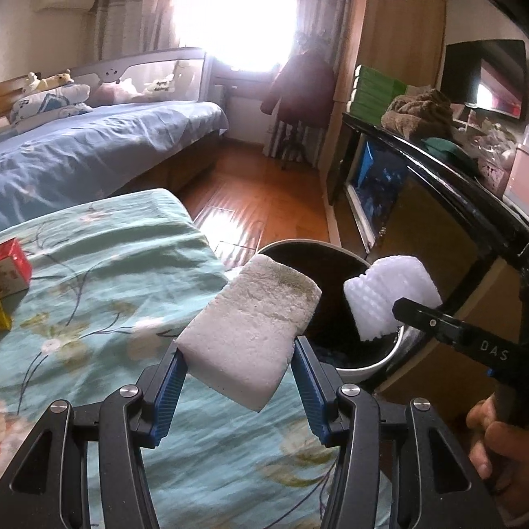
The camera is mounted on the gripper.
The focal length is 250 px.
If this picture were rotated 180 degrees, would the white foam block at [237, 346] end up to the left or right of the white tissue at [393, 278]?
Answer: Right
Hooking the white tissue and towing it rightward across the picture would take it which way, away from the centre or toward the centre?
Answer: Away from the centre
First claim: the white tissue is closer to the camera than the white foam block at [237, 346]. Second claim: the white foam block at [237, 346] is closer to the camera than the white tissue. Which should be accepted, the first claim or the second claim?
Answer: The second claim
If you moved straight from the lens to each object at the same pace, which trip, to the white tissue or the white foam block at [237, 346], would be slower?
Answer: The white tissue
